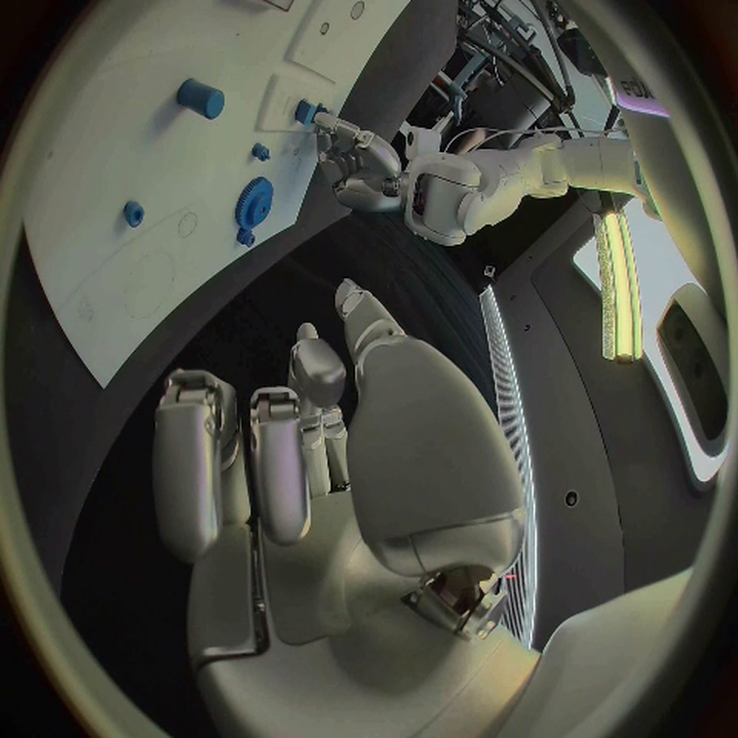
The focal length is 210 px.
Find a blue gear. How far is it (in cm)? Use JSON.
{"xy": [254, 202], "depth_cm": 20.2}
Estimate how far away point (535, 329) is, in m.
1.49
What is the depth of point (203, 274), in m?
0.21
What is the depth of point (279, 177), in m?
0.23
